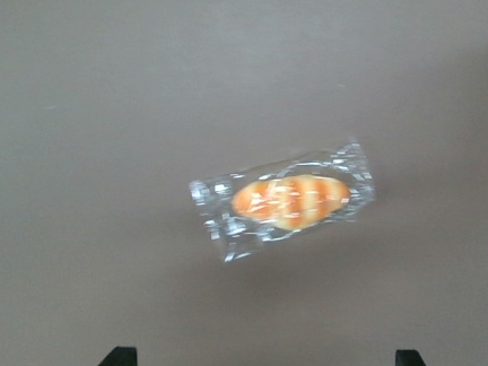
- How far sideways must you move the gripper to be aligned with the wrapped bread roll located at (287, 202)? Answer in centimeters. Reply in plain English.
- Approximately 0.5 centimetres to the right.
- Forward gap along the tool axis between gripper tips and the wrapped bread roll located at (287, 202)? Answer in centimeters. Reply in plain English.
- About 35.0 centimetres, forward only.
